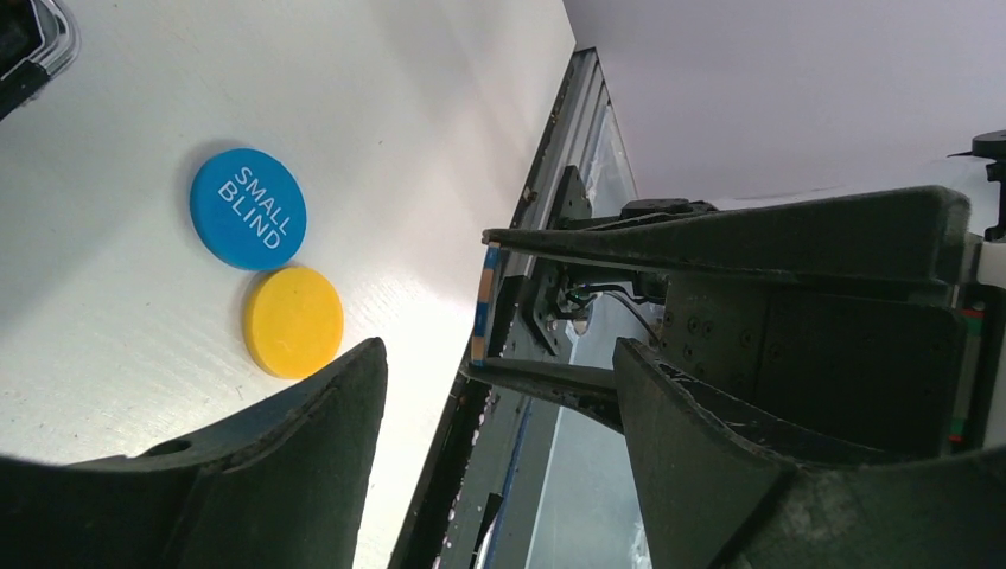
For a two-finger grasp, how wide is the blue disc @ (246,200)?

5cm

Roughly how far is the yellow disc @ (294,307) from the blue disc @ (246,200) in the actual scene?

5cm

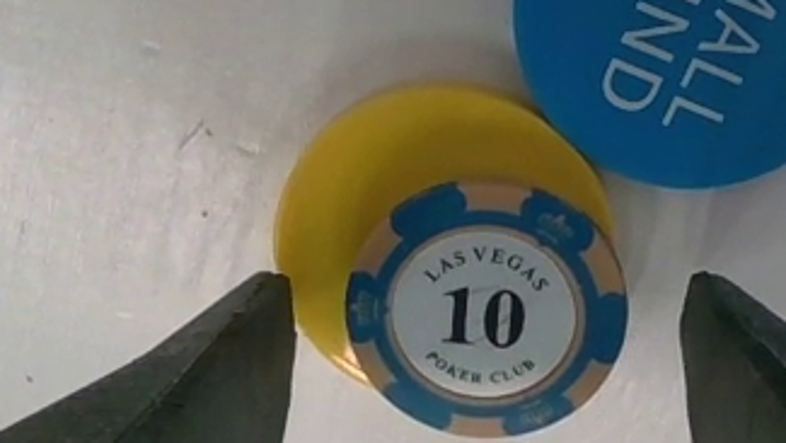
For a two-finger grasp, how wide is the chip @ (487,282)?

4cm

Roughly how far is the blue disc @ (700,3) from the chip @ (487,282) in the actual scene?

5cm

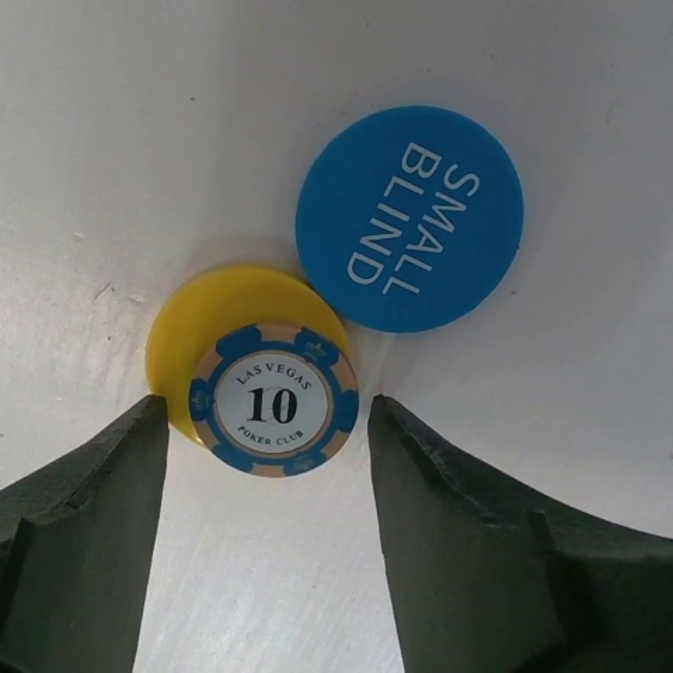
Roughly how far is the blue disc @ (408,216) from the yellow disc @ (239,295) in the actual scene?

4cm

